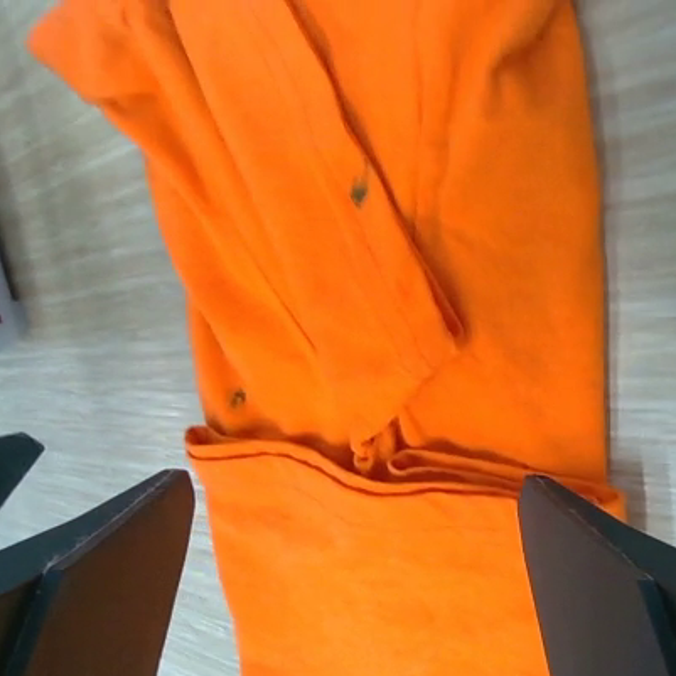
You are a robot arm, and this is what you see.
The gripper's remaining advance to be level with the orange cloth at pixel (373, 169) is one hundred fourteen millimetres.
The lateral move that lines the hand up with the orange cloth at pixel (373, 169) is six millimetres to the right.
